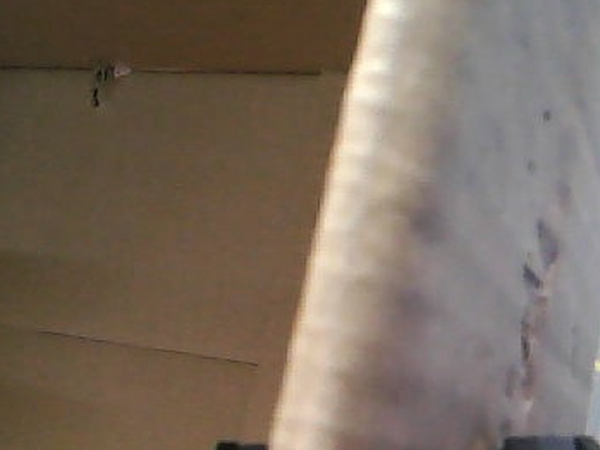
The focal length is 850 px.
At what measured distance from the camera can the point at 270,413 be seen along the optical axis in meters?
0.357

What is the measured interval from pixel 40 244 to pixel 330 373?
38.7 centimetres

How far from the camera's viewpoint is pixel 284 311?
0.368 m

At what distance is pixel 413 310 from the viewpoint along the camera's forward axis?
0.078 meters

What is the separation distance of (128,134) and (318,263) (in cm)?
36.5

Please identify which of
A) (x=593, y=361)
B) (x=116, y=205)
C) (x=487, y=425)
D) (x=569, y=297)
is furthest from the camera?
(x=116, y=205)

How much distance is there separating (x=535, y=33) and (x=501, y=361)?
0.138 ft

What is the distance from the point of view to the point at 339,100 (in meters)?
0.382

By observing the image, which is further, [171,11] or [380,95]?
[171,11]

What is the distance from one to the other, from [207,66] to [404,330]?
1.138 feet

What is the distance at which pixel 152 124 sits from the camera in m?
0.424

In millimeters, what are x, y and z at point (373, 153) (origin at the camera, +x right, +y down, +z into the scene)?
(7, -6, 77)

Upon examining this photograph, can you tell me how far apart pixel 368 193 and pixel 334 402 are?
0.019m

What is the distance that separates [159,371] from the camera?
1.282 feet

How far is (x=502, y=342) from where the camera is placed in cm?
10.7

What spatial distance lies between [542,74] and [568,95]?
0.020 m

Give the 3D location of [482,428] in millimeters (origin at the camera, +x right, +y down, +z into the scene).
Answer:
(22, 24, 100)

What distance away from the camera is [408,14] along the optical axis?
0.080 metres

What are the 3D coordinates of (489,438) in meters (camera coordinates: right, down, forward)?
(0.023, 0.026, 0.102)

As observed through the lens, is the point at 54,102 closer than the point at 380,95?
No

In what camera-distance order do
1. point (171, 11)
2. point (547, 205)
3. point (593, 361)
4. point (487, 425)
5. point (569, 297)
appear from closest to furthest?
point (487, 425), point (547, 205), point (569, 297), point (593, 361), point (171, 11)

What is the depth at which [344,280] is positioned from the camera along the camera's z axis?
0.244 ft

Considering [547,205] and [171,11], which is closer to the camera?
[547,205]
